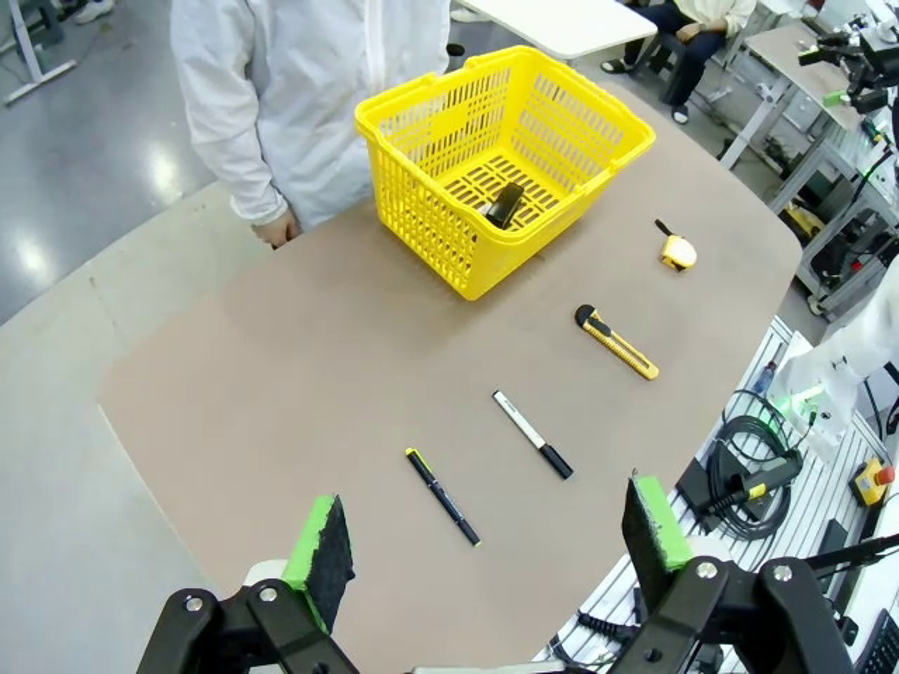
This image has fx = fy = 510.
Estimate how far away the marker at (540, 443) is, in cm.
61.8
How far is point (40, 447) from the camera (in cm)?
122.1
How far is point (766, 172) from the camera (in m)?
2.558
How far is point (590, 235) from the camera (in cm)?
77.7
